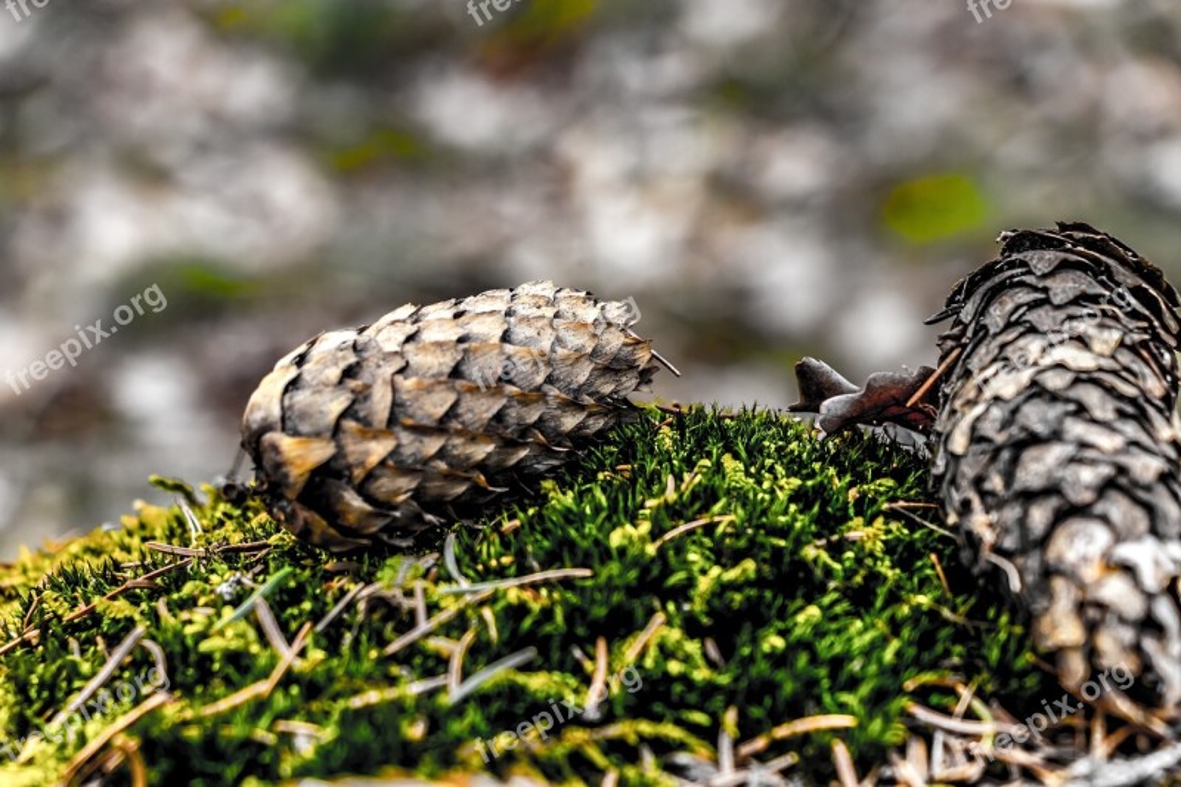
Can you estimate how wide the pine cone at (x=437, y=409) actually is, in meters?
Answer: 0.045 m
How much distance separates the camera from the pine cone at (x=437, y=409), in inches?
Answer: 10.2 in
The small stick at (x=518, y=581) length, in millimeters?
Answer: 29 mm
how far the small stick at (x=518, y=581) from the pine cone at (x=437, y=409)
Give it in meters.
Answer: 0.044 m
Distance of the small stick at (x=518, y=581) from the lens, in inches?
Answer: 9.2 in
